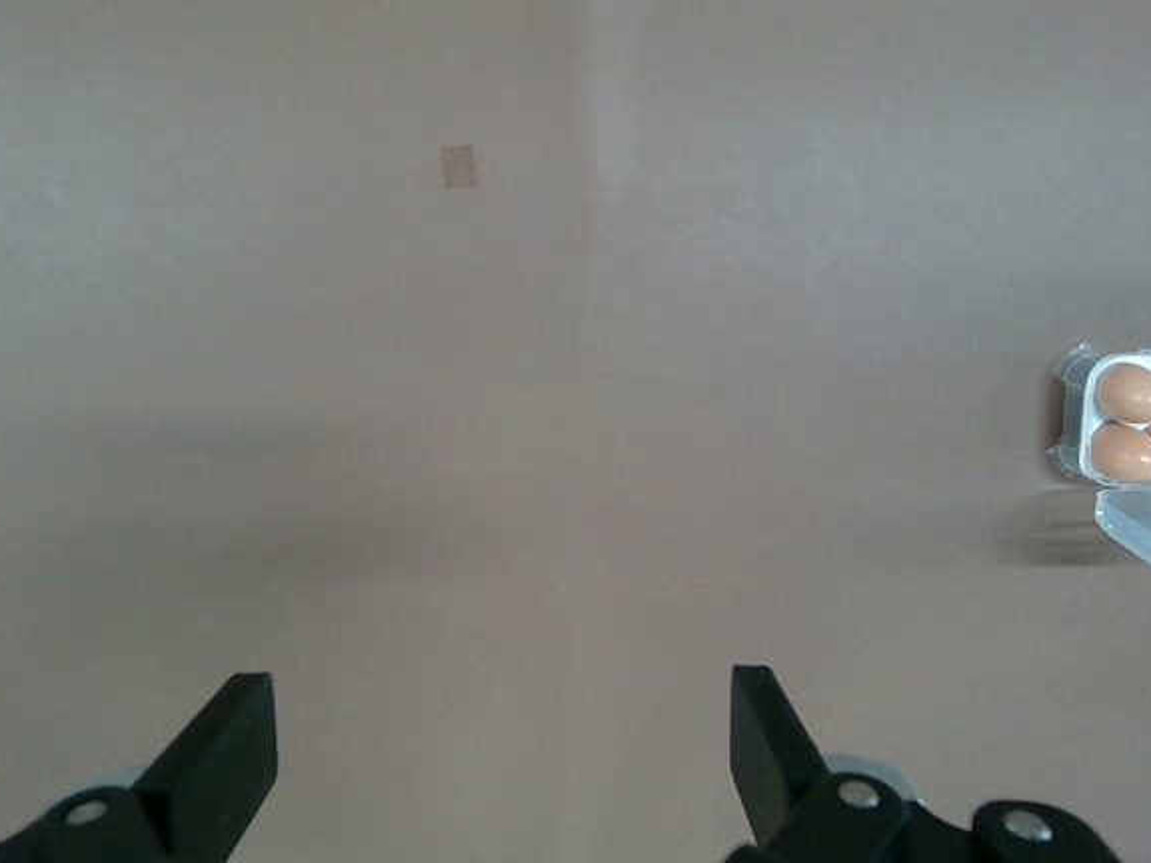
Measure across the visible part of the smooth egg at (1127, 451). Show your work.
Physical size ~ 4.0 cm
Edges: (1127, 426), (1127, 480)
Size in pixels = 480 - 426 = 54 px
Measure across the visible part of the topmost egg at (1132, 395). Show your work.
Physical size ~ 4.1 cm
Edges: (1124, 421), (1141, 368)
Size in pixels = sqrt((1141 - 1124)**2 + (421 - 368)**2) = 56 px
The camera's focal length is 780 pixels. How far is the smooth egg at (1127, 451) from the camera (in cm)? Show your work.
Depth = focal length * physical size / size in pixels = 780 * 4.0 / 54 = 57.8 cm
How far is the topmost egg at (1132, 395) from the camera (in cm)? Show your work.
Depth = focal length * physical size / size in pixels = 780 * 4.1 / 56 = 57.1 cm
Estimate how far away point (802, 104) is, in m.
0.570
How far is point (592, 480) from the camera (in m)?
0.604
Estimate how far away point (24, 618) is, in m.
0.603
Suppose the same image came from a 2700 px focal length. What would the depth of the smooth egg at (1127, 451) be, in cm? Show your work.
Depth = focal length * physical size / size in pixels = 2700 * 4.0 / 54 = 200.0 cm
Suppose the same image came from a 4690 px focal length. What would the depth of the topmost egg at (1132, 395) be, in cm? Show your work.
Depth = focal length * physical size / size in pixels = 4690 * 4.1 / 56 = 343.4 cm
